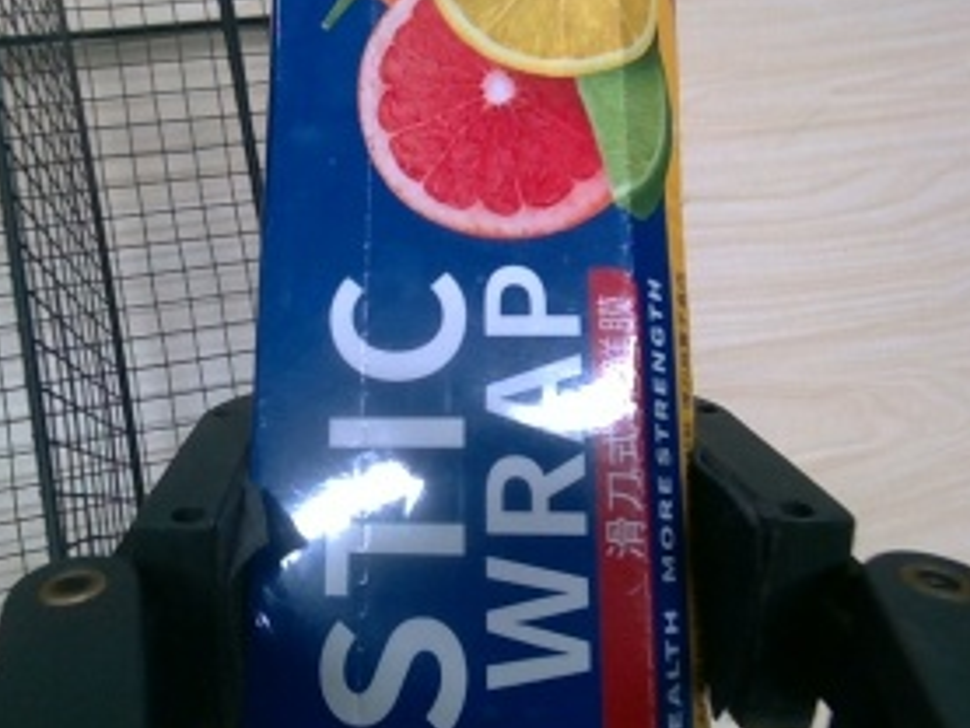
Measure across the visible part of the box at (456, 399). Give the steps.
Real size ≈ 4.7 cm
Edges: (257, 399), (688, 399)
Size in pixels = 688 - 257 = 431 px
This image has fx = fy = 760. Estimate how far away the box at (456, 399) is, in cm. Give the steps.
Distance = focal length * real size / size in pixels = 760 * 4.7 / 431 = 8.3 cm
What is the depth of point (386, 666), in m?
0.077
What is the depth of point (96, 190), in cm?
34.1
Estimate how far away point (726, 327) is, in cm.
38.7
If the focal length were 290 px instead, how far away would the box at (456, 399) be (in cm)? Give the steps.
Distance = focal length * real size / size in pixels = 290 * 4.7 / 431 = 3.2 cm
